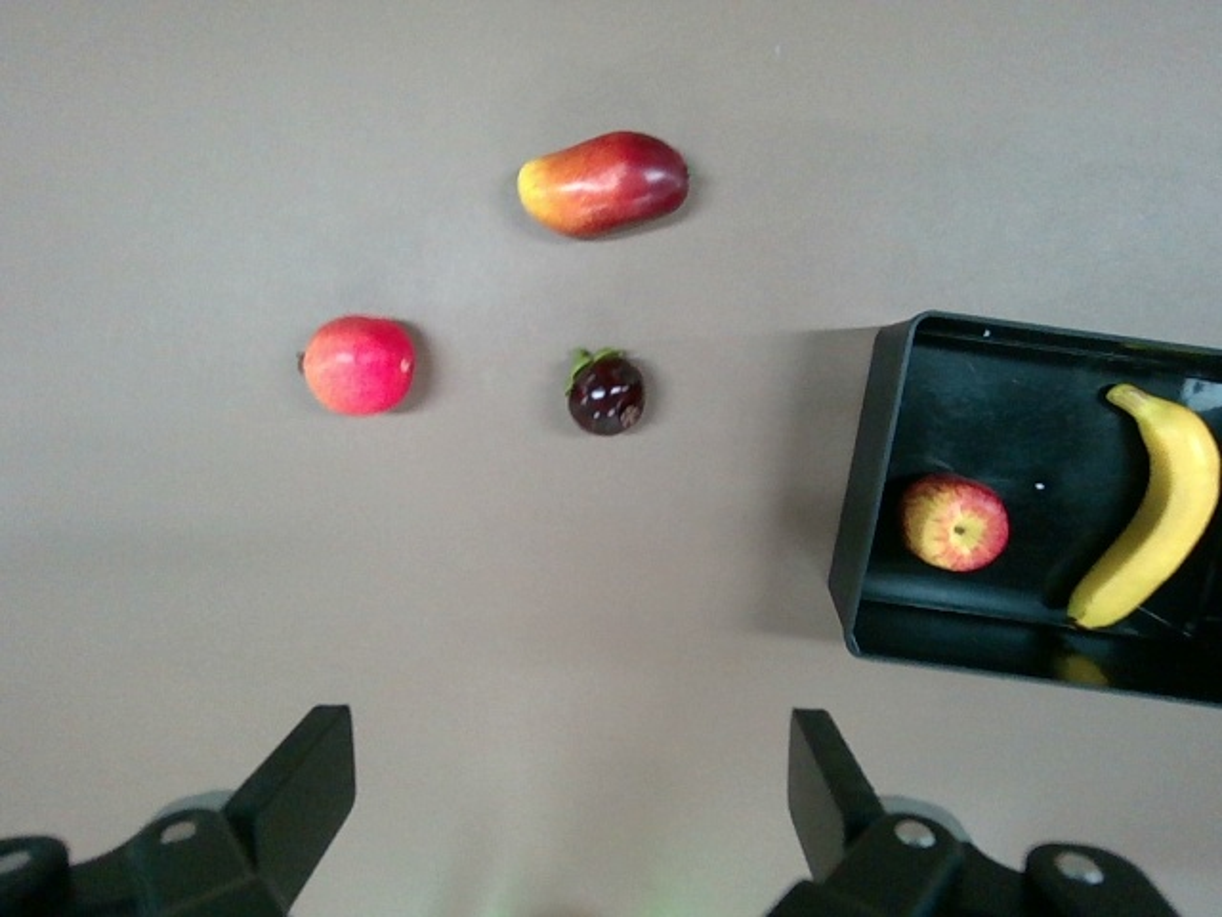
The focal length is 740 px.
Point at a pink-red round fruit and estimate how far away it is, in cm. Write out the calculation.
Pixel: (358, 362)
Opposite edges: (300, 364), (415, 364)
Apparent size = 415 − 300 = 115 px
Physical size ≈ 8.1 cm
Distance = focal length × physical size / apparent size = 740 × 8.1 / 115 = 52.1 cm
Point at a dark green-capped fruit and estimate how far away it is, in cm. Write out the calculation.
Pixel: (604, 392)
Opposite edges: (606, 348), (606, 434)
Apparent size = 434 − 348 = 86 px
Physical size ≈ 6.4 cm
Distance = focal length × physical size / apparent size = 740 × 6.4 / 86 = 55.1 cm
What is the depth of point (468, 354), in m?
0.593
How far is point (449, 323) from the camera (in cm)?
58.9
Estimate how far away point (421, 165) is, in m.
0.566
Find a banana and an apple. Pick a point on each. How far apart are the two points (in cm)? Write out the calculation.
Banana: at (1177, 507), depth ≈ 54.2 cm
Apple: at (951, 516), depth ≈ 52.8 cm
Offset in the image plane ≈ 17.5 cm
Depth offset = 54.2 − 52.8 = 1.4 cm
Total distance = √(offset in the image plane² + depth offset²) = √(17.5² + 1.4²) = 17.6 cm
